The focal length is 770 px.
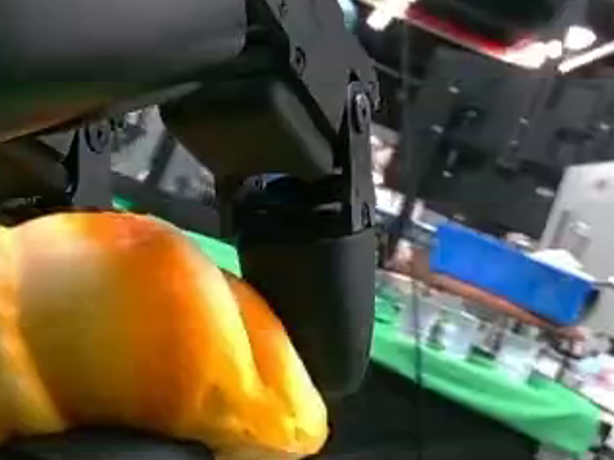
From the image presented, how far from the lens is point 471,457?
1.03 metres

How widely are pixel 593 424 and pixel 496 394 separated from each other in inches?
5.22

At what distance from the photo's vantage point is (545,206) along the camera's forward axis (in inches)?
90.82

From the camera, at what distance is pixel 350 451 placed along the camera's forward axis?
1013 mm

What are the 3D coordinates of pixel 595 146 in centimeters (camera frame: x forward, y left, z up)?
(225.4, -82.2, 23.8)

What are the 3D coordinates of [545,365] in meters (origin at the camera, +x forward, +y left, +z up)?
(1.222, -0.374, -0.217)

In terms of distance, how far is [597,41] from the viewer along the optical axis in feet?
18.00

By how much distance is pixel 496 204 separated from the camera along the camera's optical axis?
2380mm

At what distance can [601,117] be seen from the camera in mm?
2256

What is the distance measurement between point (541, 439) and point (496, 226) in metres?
1.41

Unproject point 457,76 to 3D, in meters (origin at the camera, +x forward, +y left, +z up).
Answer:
(2.451, -0.466, 0.478)

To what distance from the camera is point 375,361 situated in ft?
3.41

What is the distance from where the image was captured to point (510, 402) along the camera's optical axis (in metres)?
1.01

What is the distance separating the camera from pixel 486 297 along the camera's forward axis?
3.753 feet
